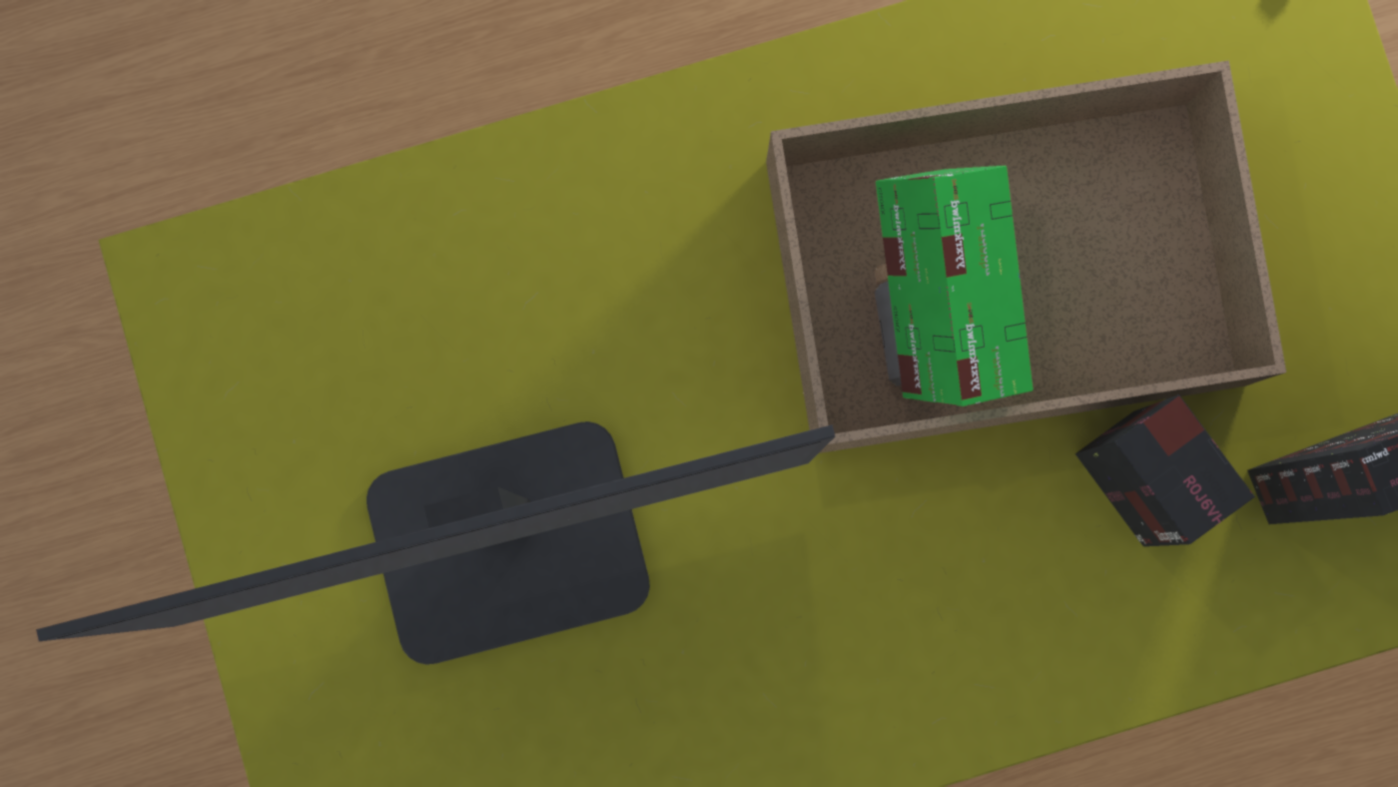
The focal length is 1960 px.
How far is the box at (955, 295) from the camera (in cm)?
152.8
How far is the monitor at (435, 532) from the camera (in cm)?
167.4
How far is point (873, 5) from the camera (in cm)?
241.3
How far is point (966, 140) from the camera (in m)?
1.72
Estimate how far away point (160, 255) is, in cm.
171.4
